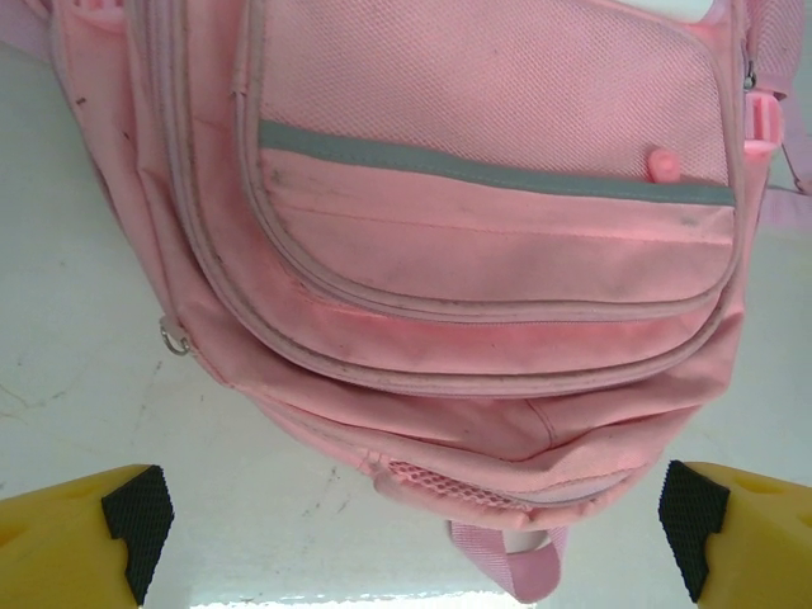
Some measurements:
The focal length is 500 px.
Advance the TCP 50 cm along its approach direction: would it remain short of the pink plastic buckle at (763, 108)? Nope.
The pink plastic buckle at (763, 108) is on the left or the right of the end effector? right
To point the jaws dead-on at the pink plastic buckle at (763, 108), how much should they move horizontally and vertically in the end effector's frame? Right: 18.6 cm, then up: 5.2 cm.
